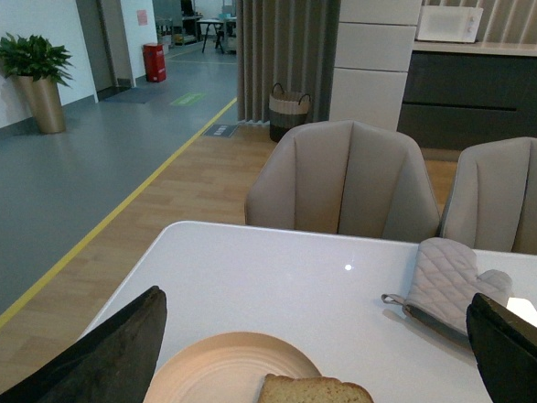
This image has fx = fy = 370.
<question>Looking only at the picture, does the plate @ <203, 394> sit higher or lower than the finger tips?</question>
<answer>lower</answer>
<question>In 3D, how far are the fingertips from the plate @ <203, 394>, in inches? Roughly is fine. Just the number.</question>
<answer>16</answer>
